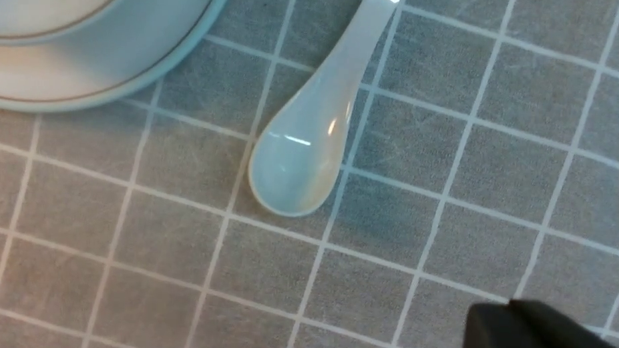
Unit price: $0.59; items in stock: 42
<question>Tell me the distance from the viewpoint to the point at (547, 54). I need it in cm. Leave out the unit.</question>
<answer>29.6</answer>
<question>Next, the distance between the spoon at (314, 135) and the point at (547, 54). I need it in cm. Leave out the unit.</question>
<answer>11.9</answer>
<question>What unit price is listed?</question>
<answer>$0.59</answer>
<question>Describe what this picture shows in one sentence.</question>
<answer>A pale, glossy spoon lies on a grey surface with a grid of light lines, with part of a pale dish at the upper left and a dark object at the bottom right edge.</answer>
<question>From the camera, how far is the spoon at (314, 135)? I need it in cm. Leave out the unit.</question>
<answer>27.5</answer>
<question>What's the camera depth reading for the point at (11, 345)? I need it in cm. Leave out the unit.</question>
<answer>28.9</answer>
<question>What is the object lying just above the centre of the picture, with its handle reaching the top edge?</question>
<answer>It is a pale, glossy soup spoon.</answer>
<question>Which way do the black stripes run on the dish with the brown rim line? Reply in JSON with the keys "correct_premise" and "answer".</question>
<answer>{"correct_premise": false, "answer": "The dish has no black stripes; it is plain and pale apart from the thin brown line near its rim."}</answer>
